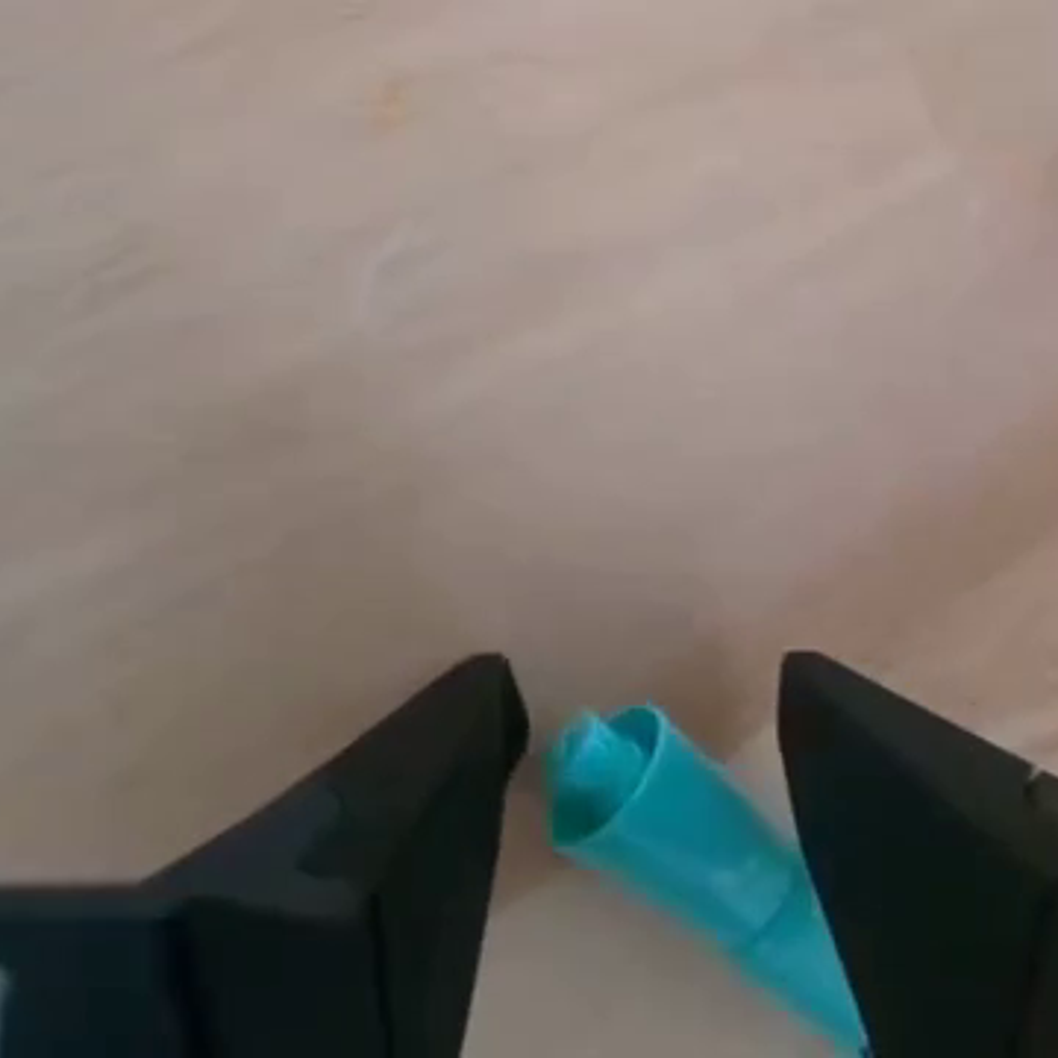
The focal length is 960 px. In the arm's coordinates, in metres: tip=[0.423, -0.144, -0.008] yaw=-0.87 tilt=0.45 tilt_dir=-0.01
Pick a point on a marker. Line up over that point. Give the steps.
Marker: at (686, 847)
Spot straight below the gripper: (648, 703)
Gap right in the image ≈ 0.000 m
Gap up in the image ≈ -0.013 m
Image right, in the arm's axes = (cos(yaw), sin(yaw)) = (cos(-0.87), sin(-0.87)) = (0.645, -0.764)
Image up, in the arm's axes = (-sin(yaw), cos(yaw)) = (0.764, 0.645)
Move = gap right * image right + gap up * image up = 0.000 * (0.645, -0.764) + (-0.013) * (0.764, 0.645) = (-0.010, -0.008) m
New position = tip + move = (0.423, -0.144) + (-0.010, -0.008) = (0.413, -0.152) m
Distance to move = sqrt((-0.010)^2 + (-0.008)^2) = 0.013 m
Already lined up (within 0.02 m)? 0.013 < 0.02, so yes
